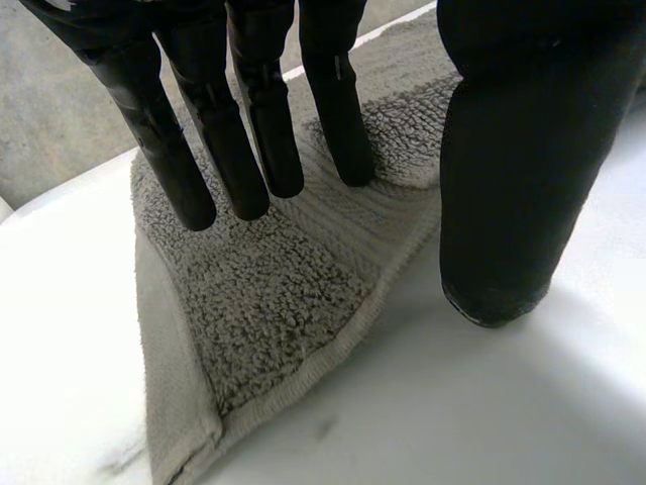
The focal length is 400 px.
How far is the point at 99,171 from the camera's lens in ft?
1.83

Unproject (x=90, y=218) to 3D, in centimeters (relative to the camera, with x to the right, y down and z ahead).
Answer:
(-25.8, -3.0, 43.5)

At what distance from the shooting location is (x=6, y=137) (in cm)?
53.5

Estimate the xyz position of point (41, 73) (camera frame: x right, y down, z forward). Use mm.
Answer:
(-371, -227, 517)

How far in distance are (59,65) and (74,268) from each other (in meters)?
0.33

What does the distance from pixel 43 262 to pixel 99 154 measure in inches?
9.99

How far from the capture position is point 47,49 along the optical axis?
1.668 ft

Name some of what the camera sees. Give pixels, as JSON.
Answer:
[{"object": "towel", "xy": [274, 303]}]

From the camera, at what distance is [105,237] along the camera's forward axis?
15.12 inches

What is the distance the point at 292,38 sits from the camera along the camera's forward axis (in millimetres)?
588

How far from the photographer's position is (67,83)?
20.85 inches

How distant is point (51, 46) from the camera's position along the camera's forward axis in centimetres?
50.9

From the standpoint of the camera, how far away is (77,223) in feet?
1.43
